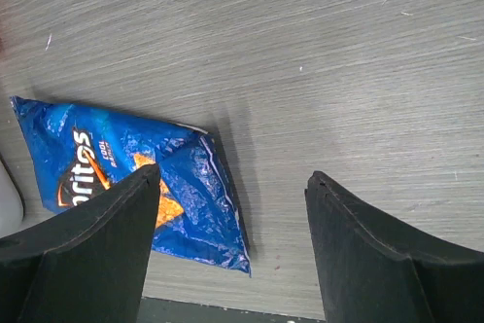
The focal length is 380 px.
Teleop check — nudging the hand 0.08 m forward, would it still be short of the blue chip bag at pixel [85, 147]? Yes or no?
Answer: yes
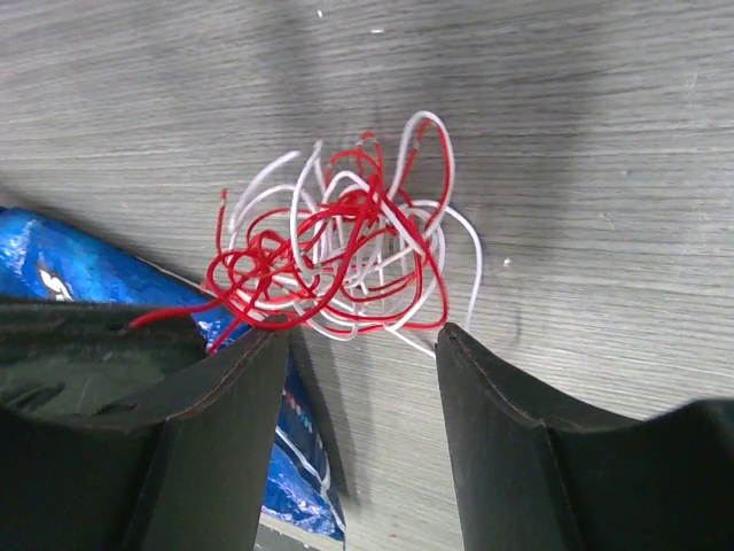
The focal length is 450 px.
Teleop check — nudging the hand 0.04 m forward, would it still be short of the blue chip bag at pixel [52, 261]? Yes or no?
Answer: yes
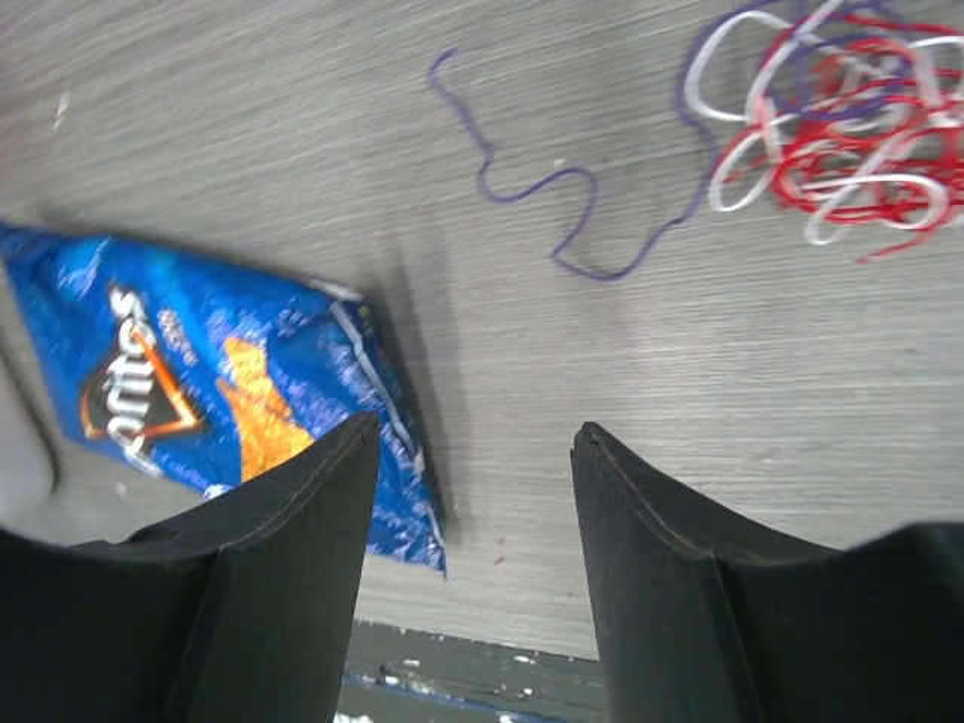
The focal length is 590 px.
Teleop check — nudging the hand 0.2 m forward, would it still be short of the blue chip bag at pixel [199, 369]? Yes or no?
Answer: no
